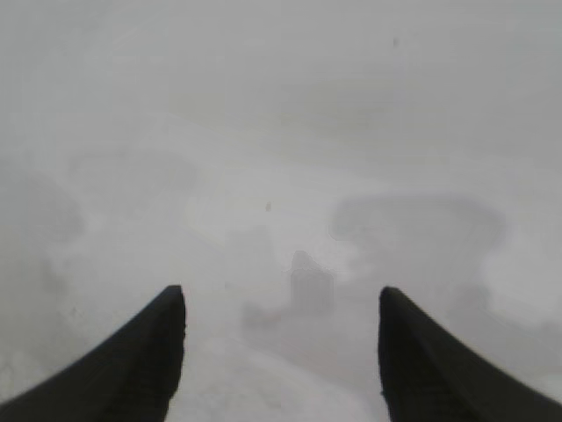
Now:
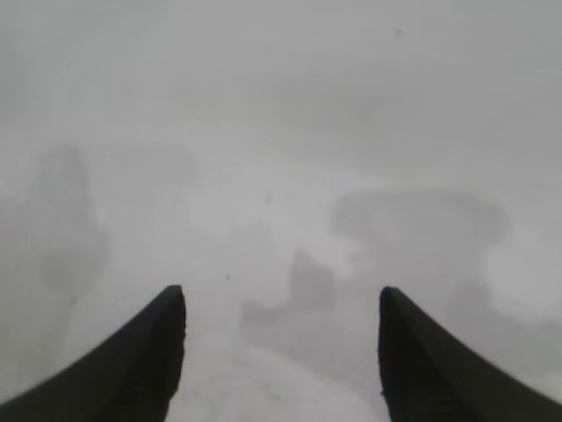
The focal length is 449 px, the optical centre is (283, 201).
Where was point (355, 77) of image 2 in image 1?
[352, 83]
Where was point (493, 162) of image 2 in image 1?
[491, 166]
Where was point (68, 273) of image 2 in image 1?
[66, 280]
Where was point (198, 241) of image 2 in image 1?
[196, 247]
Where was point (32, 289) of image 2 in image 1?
[30, 296]
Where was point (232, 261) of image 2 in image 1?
[231, 267]
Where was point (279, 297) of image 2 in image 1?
[279, 302]
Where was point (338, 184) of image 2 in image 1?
[337, 189]
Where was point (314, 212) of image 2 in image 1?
[313, 217]
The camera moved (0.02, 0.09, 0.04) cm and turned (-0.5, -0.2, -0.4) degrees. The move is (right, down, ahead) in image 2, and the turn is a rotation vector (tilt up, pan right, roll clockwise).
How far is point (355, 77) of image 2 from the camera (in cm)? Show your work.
Match in image 1: (352, 83)
Lens distortion: small
Corrected for the turn = (352, 83) rotated by (0.5, 0.2, 0.4) degrees = (355, 79)
Shift in y = 79 - 77 = 2 px, too small to triangulate
Estimated depth ≈ 29.4 cm
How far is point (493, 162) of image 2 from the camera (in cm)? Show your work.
Match in image 1: (491, 166)
Lens distortion: small
Corrected for the turn = (491, 166) rotated by (0.5, 0.2, 0.4) degrees = (493, 163)
Shift in y = 163 - 162 = 1 px, too small to triangulate
Estimated depth ≈ 26.0 cm
